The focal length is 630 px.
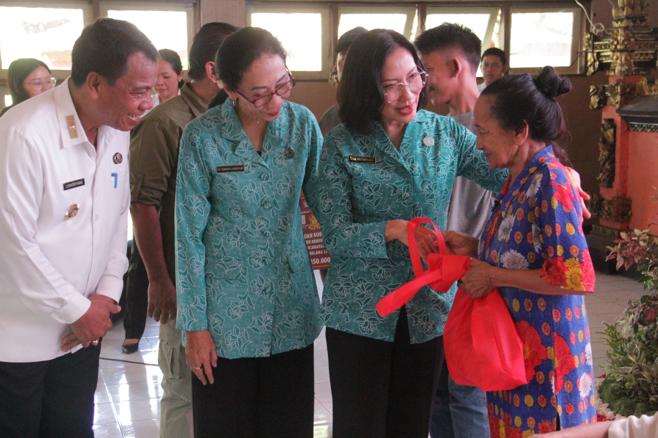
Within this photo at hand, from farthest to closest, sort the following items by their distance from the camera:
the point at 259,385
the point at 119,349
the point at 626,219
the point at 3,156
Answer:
the point at 626,219, the point at 119,349, the point at 259,385, the point at 3,156

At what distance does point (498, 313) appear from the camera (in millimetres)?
1646

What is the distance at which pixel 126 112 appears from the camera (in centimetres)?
186

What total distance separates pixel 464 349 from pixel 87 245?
1.14 m

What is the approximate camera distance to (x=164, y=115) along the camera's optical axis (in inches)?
97.2

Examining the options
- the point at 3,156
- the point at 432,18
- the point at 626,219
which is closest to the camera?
the point at 3,156

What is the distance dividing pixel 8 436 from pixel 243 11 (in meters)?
5.81

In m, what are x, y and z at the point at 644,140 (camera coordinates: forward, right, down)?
(5.93, 2.95, -0.73)

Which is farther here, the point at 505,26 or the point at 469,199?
the point at 505,26

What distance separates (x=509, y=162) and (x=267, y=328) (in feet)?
2.86

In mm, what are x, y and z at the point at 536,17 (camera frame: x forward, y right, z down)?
(7660, 2503, -2441)

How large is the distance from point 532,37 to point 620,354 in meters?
5.48

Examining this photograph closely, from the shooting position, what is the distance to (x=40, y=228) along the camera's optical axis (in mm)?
1787

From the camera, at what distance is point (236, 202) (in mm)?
1905

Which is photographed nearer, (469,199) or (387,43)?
(387,43)

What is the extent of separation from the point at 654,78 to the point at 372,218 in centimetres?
510

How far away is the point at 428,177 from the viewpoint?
1.87 m

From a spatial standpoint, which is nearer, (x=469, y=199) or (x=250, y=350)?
(x=250, y=350)

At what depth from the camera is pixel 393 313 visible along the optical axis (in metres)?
1.86

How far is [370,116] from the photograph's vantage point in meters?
1.85

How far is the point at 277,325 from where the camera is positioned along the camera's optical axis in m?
1.97

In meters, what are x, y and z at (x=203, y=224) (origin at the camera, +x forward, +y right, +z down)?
(1.90, -0.38, 0.02)

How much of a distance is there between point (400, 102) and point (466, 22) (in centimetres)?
624
